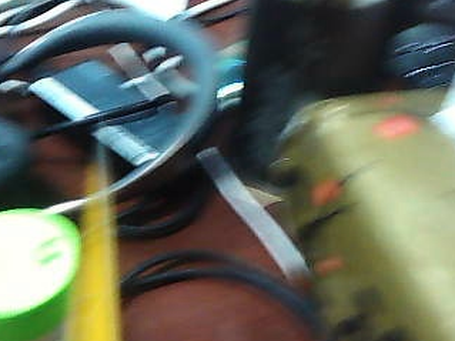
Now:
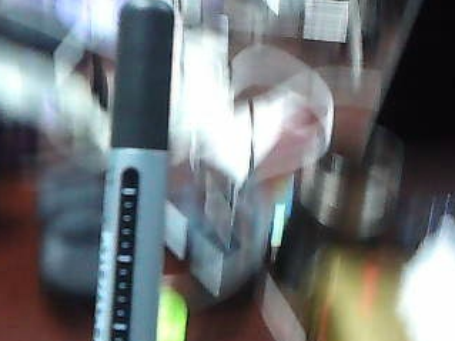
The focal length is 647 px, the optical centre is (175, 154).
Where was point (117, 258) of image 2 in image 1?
moved
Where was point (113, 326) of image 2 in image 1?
moved
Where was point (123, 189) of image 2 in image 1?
moved
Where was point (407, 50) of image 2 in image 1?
out of view
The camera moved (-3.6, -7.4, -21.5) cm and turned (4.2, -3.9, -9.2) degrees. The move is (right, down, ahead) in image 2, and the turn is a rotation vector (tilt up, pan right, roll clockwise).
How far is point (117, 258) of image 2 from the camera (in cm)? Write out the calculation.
In image 1: it moved, so can't triangulate
Estimated depth: about 9.3 cm
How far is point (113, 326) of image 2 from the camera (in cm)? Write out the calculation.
In image 1: it moved, so can't triangulate
Estimated depth: about 9.1 cm
